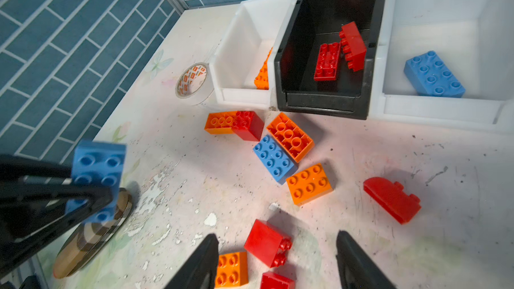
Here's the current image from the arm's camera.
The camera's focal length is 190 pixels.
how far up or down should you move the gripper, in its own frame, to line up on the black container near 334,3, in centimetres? For the arm to point straight at the black container near 334,3, its up/down shift in the tool frame is 11.9 cm up.
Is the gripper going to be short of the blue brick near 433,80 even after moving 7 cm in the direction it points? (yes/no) Yes.
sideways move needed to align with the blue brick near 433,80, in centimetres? The horizontal offset in the image from the tool tip to the blue brick near 433,80 is 18.7 cm to the right.
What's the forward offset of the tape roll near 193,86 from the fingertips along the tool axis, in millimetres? Along where the gripper points, the separation between its tips and the tape roll near 193,86 is 366 mm.
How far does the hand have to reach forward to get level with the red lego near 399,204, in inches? The gripper's remaining advance to be level with the red lego near 399,204 is 2.8 in.
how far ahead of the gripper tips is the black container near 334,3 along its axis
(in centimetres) Along where the gripper points, the separation between its tips and the black container near 334,3 is 28.7 cm.
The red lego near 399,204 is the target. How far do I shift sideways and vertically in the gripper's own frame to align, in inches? Aligning the claw with the red lego near 399,204 in the gripper's own frame takes 4.7 in to the right and 2.0 in down.
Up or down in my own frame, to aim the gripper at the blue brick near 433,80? In the tool frame, the vertical direction toward the blue brick near 433,80 is up.
